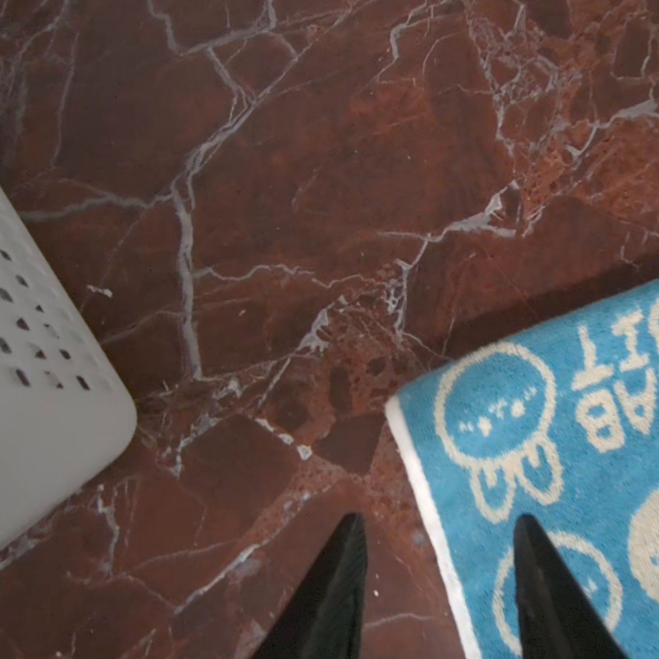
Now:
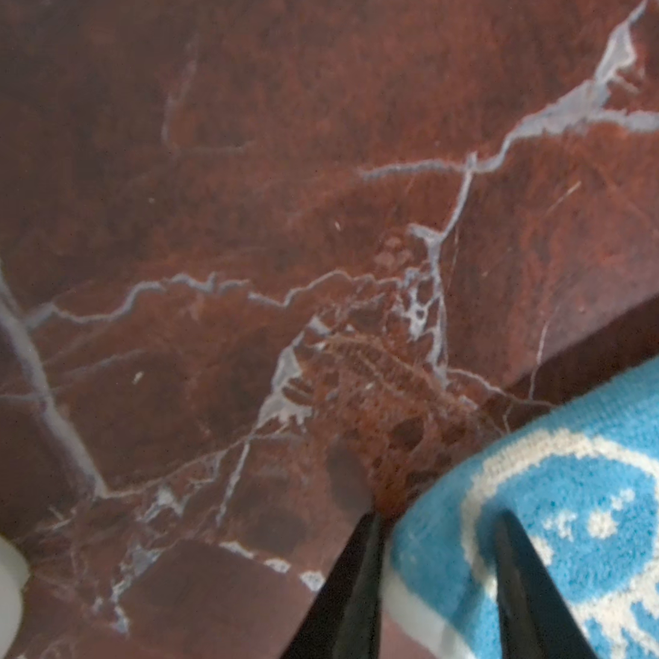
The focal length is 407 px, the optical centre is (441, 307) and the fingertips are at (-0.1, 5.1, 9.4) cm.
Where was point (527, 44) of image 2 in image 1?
[457, 194]
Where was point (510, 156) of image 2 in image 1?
[445, 237]
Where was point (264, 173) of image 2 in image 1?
[334, 225]
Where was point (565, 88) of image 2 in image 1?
[472, 213]
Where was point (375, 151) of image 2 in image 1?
[386, 225]
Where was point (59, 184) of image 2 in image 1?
[236, 214]
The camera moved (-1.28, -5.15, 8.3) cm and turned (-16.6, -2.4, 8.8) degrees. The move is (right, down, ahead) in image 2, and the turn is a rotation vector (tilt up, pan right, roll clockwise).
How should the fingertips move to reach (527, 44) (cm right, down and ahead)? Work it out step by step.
Match in image 1: (457, 194)
Lens distortion: small
Without the rotation = (457, 194) rotated by (16.6, 2.4, -8.8) degrees = (448, 49)
Shift in x = 448 - 527 = -79 px
Pixels from centre = 448 - 441 = 7 px
Depth = (focal length * move right - pixels from centre * move ahead) / shift = (407 * (-1.28) - 7 * 8.3) / (-79) = (-520.96 - 58.1) / (-79) = -579.06 / (-79) = 7.3 cm
Right of the camera ≈ 1.6 cm
Down from the camera ≈ -4.4 cm
Offset = (right, down, depth) - fingertips = (1.6, -4.4, 7.3) - (-0.1, 5.1, 9.4) = (1.7, -9.5, -2.1) cm
Would the fingertips close on that exact spot? no
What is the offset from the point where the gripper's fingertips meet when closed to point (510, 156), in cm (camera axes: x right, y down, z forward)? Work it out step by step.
Match in image 1: (445, 237)
Lens distortion: small
Without the rotation = (445, 237) rotated by (16.6, 2.4, -8.8) degrees = (442, 105)
Shift in x = 442 - 510 = -68 px
Pixels from centre = 442 - 441 = 1 px
Depth = (focal length * move right - pixels from centre * move ahead) / shift = (407 * (-1.28) - 1 * 8.3) / (-68) = (-520.96 - 8.3) / (-68) = -529.26 / (-68) = 7.8 cm
Right of the camera ≈ 1.3 cm
Down from the camera ≈ -2.7 cm
Offset = (right, down, depth) - fingertips = (1.3, -2.7, 7.8) - (-0.1, 5.1, 9.4) = (1.4, -7.8, -1.6) cm
Would the fingertips close on that exact spot? no
